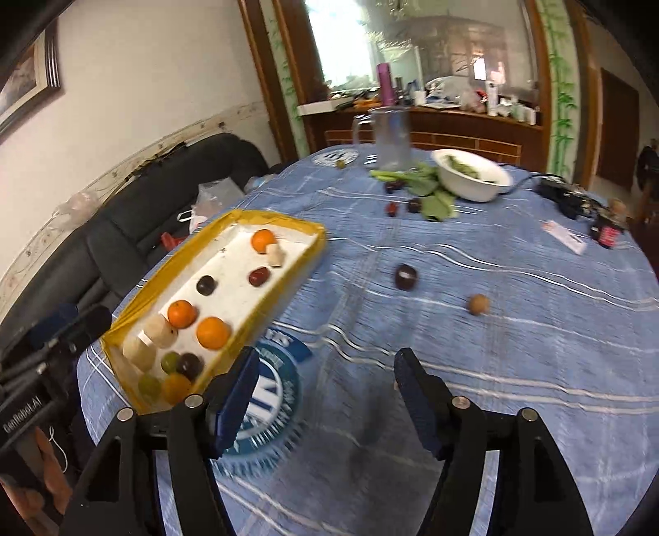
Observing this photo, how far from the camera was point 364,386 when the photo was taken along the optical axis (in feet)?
0.621

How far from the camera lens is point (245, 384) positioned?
91mm

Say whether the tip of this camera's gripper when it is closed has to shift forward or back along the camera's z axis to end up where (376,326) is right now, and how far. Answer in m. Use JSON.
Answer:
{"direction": "forward", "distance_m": 0.105}

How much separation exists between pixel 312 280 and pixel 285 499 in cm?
23.2

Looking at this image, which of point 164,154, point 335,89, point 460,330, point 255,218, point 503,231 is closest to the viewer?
point 460,330

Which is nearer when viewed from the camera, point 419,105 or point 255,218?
point 255,218

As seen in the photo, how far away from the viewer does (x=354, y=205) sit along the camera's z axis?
0.406 metres

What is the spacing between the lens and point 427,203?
379 millimetres

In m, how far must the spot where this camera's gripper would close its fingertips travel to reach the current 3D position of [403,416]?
0.092

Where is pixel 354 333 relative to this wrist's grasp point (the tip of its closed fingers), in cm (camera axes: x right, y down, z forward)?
(2.5, 0.8, 9.9)

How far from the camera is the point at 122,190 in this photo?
81.8cm

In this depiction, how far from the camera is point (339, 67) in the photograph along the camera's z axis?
103.8cm

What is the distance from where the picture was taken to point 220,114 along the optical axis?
1.201 m

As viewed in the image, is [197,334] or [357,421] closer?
[357,421]

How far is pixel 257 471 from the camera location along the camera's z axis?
151mm

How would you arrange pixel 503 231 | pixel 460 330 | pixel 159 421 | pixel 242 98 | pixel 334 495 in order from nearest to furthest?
pixel 159 421, pixel 334 495, pixel 460 330, pixel 503 231, pixel 242 98

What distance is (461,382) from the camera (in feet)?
0.577

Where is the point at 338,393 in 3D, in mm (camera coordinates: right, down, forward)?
(11, 87, 188)

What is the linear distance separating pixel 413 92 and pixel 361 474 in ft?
4.299

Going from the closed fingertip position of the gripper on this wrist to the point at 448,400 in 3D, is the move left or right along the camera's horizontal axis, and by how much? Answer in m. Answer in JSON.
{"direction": "right", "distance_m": 0.041}

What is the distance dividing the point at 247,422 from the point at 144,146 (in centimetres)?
137.9

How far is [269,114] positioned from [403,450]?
65.78 inches

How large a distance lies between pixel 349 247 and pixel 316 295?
80mm

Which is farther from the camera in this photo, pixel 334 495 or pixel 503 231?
pixel 503 231

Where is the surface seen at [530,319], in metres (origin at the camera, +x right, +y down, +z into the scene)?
(0.211, 0.036, 0.195)

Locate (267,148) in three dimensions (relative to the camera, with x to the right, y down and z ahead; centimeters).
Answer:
(-41.0, -95.6, 156.4)

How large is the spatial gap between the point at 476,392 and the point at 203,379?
22.8 centimetres
